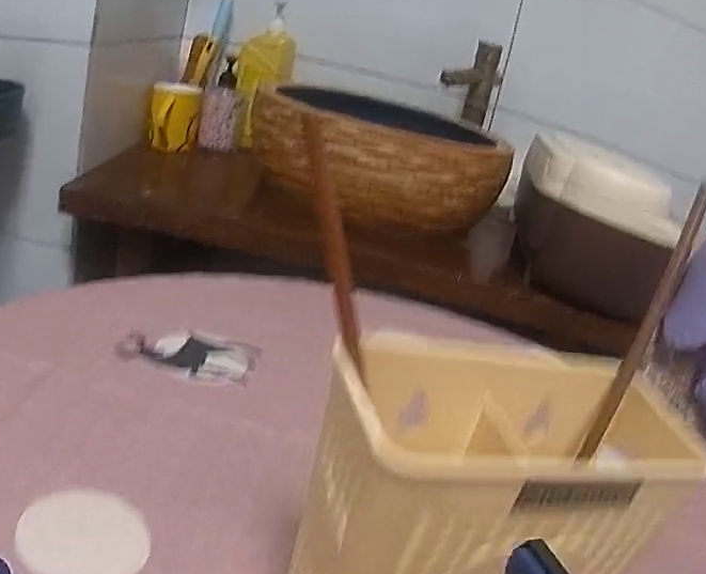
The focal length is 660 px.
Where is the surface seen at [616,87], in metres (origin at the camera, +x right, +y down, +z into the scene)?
(0.510, -0.388, 1.145)

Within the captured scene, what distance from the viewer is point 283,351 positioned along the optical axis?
526mm

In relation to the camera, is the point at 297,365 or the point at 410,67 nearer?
the point at 297,365

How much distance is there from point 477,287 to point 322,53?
58.5cm

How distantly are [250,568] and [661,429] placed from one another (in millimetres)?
211

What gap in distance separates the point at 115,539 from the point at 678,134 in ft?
4.075

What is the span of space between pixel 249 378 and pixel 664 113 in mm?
1056

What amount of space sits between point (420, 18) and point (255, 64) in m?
0.309

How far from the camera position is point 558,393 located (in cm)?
26.8

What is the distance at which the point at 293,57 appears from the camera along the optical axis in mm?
1128

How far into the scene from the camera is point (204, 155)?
1.048 m

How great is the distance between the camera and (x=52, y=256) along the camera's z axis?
2.917ft

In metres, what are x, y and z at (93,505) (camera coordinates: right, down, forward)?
(-0.138, 0.116, 0.318)

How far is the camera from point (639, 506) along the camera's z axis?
0.690ft

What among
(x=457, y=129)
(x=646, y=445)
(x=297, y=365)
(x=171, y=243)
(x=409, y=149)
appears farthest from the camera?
(x=457, y=129)

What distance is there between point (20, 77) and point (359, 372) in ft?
2.607

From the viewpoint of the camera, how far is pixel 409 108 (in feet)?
3.643

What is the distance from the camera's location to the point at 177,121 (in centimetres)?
103.2

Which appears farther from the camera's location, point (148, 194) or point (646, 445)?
point (148, 194)

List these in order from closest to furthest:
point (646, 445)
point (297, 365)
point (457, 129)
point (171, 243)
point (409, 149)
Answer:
point (646, 445), point (297, 365), point (409, 149), point (171, 243), point (457, 129)

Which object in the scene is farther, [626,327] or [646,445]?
[626,327]

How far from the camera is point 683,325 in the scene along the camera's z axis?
796 millimetres

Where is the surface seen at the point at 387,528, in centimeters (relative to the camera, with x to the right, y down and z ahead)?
(1.1, 7.0, 18.4)
